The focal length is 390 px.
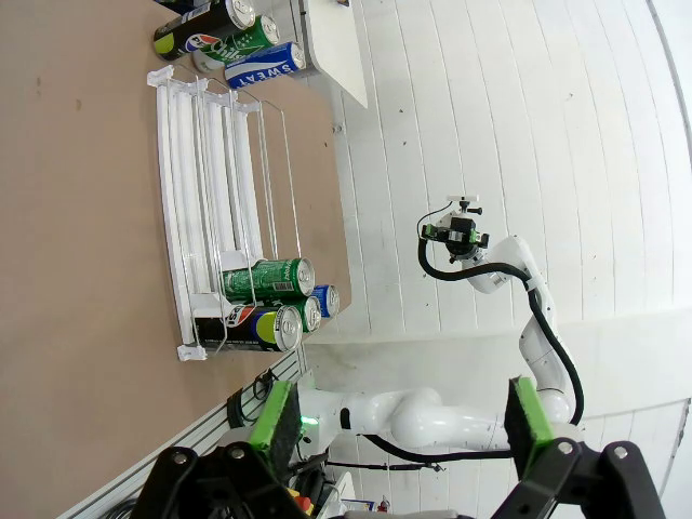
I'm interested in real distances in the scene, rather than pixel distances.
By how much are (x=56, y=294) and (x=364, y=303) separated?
1.816 metres

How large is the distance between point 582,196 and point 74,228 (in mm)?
1934

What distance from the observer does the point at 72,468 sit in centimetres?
28.4

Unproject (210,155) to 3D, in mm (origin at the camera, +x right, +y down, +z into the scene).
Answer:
(-200, -162, 542)

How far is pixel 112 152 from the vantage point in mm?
377

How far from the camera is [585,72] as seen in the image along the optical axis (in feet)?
4.986

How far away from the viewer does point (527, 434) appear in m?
0.105

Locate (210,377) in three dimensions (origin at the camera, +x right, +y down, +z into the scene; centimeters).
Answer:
(-19.1, 16.0, 51.8)

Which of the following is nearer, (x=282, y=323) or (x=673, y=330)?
(x=282, y=323)

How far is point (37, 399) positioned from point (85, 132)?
275 millimetres

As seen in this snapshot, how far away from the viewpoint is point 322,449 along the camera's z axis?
3.215 feet

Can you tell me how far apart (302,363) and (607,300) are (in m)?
1.510

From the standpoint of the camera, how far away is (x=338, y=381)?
2201 mm

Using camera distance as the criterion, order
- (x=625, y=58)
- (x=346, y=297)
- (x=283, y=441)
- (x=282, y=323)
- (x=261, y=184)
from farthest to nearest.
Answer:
(x=625, y=58) → (x=346, y=297) → (x=261, y=184) → (x=282, y=323) → (x=283, y=441)

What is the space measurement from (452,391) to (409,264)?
71.9 centimetres

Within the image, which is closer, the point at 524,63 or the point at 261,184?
the point at 261,184

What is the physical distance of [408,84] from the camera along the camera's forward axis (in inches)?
71.71

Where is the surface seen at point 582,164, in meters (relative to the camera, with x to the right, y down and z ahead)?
(1.136, -0.479, 1.603)

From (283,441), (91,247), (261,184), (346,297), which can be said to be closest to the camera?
(283,441)

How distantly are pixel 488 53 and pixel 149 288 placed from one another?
188.8 centimetres

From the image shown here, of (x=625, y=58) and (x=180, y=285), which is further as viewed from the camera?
(x=625, y=58)

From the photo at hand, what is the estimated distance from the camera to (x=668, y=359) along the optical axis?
1.510 metres

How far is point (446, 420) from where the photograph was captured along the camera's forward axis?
0.824 metres
